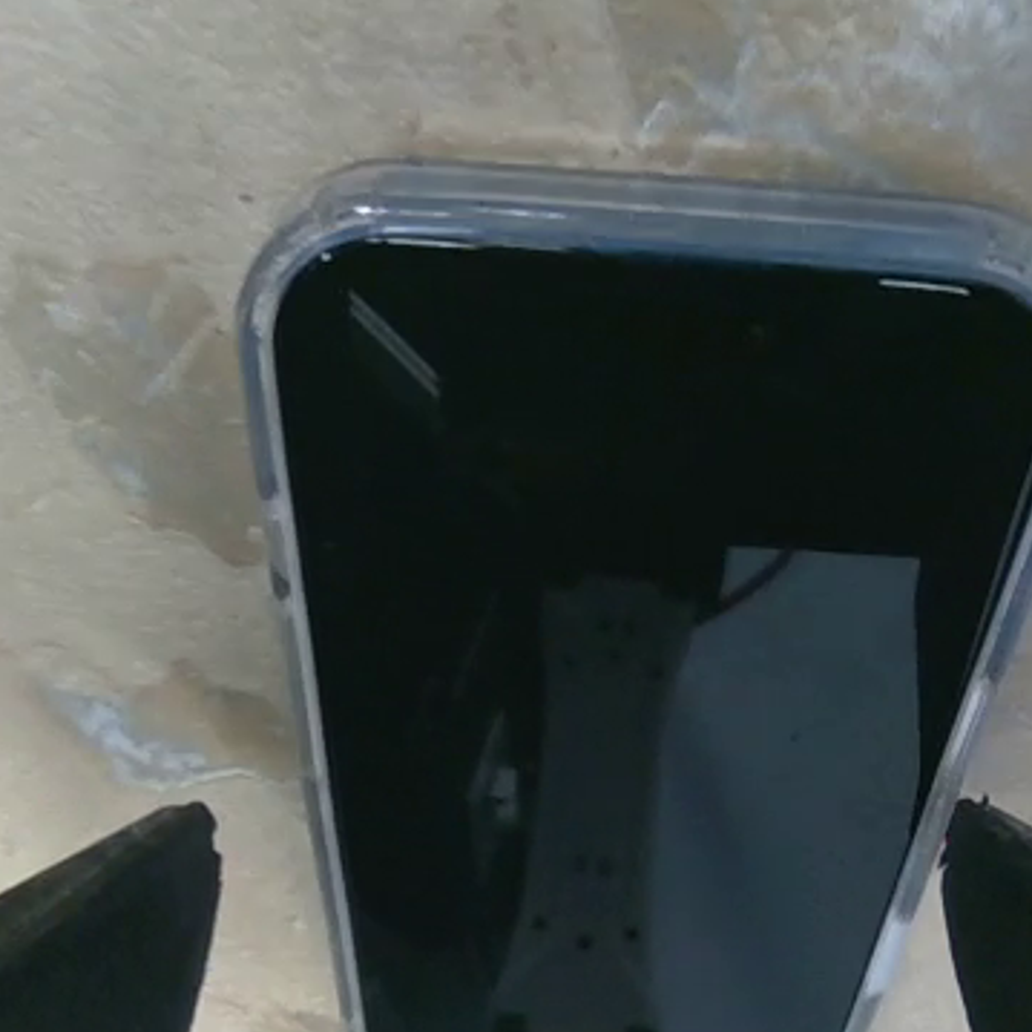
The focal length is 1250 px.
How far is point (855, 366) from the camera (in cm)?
11.4
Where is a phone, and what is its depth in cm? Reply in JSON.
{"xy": [674, 418], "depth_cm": 11.9}
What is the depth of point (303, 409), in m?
0.12
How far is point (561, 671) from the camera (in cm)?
14.1
